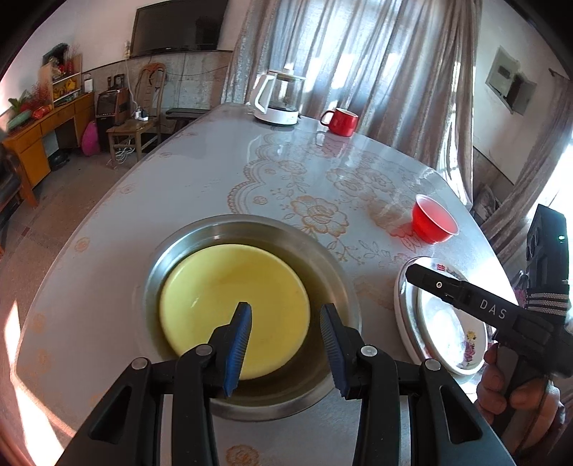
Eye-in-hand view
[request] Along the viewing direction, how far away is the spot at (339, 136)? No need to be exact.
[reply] 65 cm
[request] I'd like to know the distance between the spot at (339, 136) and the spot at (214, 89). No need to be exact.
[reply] 155 cm
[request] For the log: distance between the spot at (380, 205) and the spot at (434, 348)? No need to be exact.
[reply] 30 cm
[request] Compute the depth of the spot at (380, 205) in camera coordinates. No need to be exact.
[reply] 40 cm
